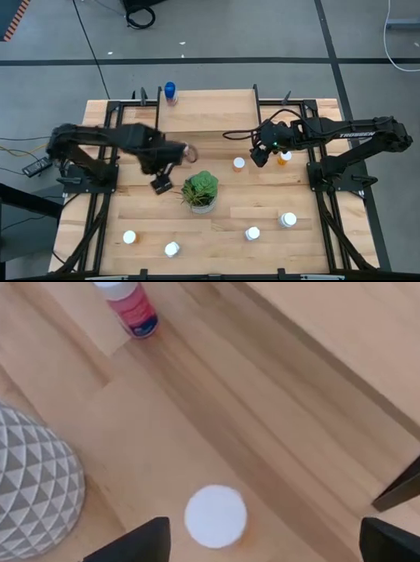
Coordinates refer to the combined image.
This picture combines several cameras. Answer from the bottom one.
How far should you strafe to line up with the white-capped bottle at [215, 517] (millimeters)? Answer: left by 25 mm
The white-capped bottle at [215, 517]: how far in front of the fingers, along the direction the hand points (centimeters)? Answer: 12.8 cm
